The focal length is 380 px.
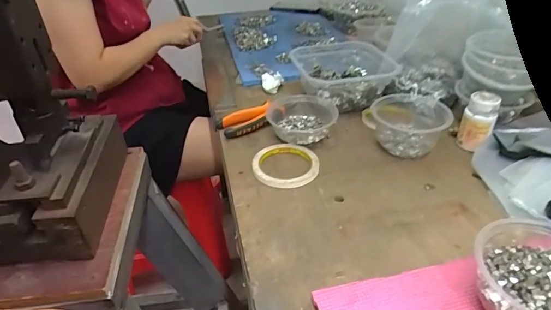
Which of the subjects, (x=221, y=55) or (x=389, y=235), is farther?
(x=221, y=55)

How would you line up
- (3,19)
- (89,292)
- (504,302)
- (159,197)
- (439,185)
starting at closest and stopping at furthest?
(504,302) < (3,19) < (89,292) < (439,185) < (159,197)

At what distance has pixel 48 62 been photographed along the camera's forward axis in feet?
1.48

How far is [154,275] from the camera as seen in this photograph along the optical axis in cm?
115.7

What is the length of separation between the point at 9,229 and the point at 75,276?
0.303 ft

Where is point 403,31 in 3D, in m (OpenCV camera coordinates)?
(0.234, -0.225, 0.685)

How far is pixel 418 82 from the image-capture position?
2.237 feet

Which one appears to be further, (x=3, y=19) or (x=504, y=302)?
(x=3, y=19)

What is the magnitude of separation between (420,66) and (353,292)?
47.9 cm

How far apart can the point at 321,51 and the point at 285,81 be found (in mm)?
95

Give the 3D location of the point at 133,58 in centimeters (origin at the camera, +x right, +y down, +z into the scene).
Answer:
(-32.7, -22.2, 86.6)

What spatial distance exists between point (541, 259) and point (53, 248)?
0.53 m

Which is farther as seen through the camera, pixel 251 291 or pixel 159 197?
pixel 159 197

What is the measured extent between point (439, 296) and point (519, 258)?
0.08 meters

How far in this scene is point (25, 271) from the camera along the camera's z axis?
46.5 cm

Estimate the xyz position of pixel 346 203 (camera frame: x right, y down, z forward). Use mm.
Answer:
(94, 64, 496)

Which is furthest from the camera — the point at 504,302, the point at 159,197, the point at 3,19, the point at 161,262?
the point at 161,262

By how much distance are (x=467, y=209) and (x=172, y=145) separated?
0.66 m

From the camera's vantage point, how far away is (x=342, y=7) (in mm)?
1030

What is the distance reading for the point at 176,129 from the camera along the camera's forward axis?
872 millimetres

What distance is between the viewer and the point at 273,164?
22.27 inches

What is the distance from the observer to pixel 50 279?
0.46 meters

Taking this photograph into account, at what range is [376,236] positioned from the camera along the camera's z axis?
0.45 meters
